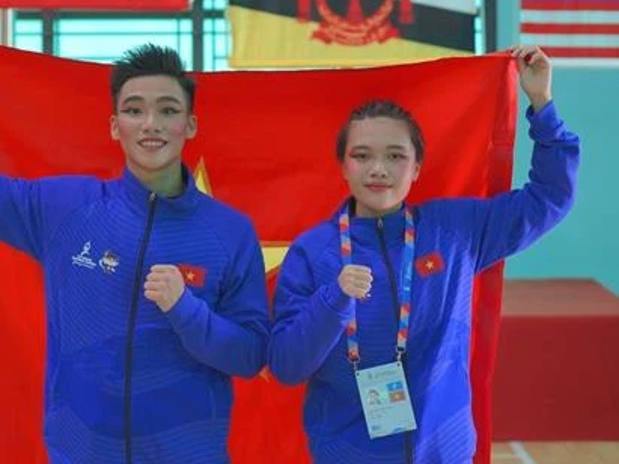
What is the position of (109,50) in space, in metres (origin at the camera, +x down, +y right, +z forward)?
(-1.25, -1.38, 7.59)

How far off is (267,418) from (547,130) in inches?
44.7

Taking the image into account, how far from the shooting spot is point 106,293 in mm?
2297

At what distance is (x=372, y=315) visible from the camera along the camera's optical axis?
7.74ft

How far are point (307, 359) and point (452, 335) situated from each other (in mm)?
397

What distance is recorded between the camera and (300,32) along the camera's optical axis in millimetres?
6177

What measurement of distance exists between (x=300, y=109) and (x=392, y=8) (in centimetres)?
326

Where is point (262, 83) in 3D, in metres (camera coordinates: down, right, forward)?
(-0.41, -0.13, 3.07)

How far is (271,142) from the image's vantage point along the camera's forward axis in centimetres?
310

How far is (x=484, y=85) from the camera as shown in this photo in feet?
9.75

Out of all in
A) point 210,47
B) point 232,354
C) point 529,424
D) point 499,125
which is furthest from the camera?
point 210,47

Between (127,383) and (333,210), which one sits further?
(333,210)

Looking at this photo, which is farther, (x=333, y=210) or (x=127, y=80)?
(x=333, y=210)

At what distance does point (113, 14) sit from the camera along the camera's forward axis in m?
7.57

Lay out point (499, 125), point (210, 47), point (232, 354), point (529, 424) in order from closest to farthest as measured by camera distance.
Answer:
point (232, 354) → point (499, 125) → point (529, 424) → point (210, 47)

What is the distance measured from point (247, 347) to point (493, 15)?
18.7 ft

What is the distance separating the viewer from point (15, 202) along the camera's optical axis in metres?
2.48

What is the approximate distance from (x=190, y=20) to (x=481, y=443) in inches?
206

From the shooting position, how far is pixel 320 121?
10.1ft

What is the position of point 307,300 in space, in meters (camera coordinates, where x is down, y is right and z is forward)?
(0.14, 0.00, 2.33)

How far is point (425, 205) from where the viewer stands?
101 inches

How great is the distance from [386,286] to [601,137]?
5.58 m

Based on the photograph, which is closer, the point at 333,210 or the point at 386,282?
the point at 386,282
